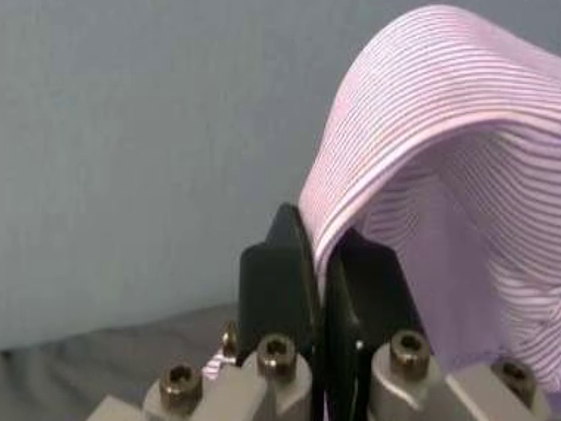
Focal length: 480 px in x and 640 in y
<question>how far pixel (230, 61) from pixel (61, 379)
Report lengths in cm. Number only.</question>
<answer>27.1</answer>
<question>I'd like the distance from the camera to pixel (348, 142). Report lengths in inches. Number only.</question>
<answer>5.2</answer>
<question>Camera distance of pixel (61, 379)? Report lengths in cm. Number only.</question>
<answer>42.6</answer>
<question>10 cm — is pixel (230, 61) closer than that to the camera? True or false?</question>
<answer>False.</answer>
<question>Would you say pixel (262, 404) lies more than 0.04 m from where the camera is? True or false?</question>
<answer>True.</answer>
